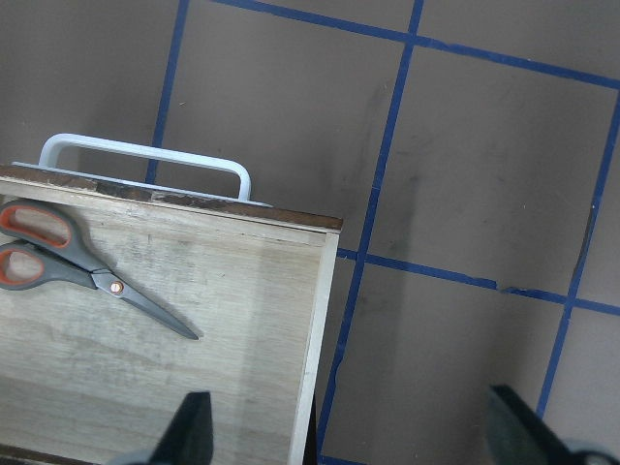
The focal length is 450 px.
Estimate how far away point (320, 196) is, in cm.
48.8
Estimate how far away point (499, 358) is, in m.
0.502
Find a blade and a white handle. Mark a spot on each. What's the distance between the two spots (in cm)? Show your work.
Blade: at (104, 280), depth ≈ 37.6 cm
White handle: at (56, 142), depth ≈ 34.9 cm
Difference across the image ≈ 11.3 cm
Depth difference = 37.6 - 34.9 = 2.7 cm
Straight-line distance = √(difference across the image² + depth difference²) = √(11.3² + 2.7²) = 11.6 cm
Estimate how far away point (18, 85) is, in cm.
48.0
